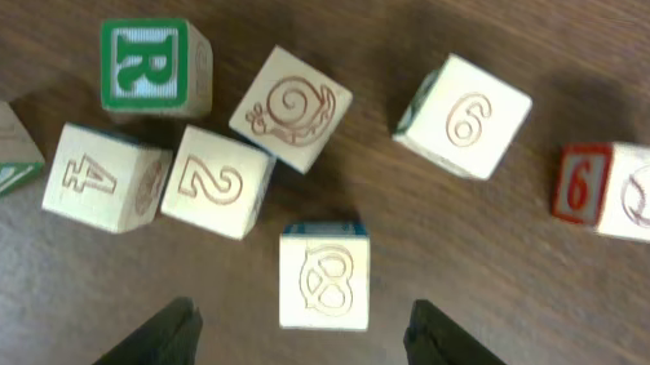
> Tell me how much more distant point column 402, row 274 is than point column 197, row 209.
In this image, point column 402, row 274 is behind point column 197, row 209 by roughly 33 millimeters.
> Tell me the distance between the camera and point column 531, row 78.
Along the camera's viewing axis, point column 531, row 78 is 166 millimeters out.
> Kindly provide the distance between point column 476, row 324 and point column 197, row 209.
The direct distance between point column 476, row 324 and point column 197, row 209 works out to 118 millimeters.
> In this image, which is closer: point column 110, row 59 or point column 476, row 324?
Point column 110, row 59 and point column 476, row 324 differ in depth, and the closer of them is point column 110, row 59.
> At what distance from the camera does point column 123, row 359 appear?
In this image, the depth of point column 123, row 359 is roughly 64 millimeters.
> Give me the range from the camera to point column 348, row 288.
Point column 348, row 288 appears at a camera distance of 138 millimeters.
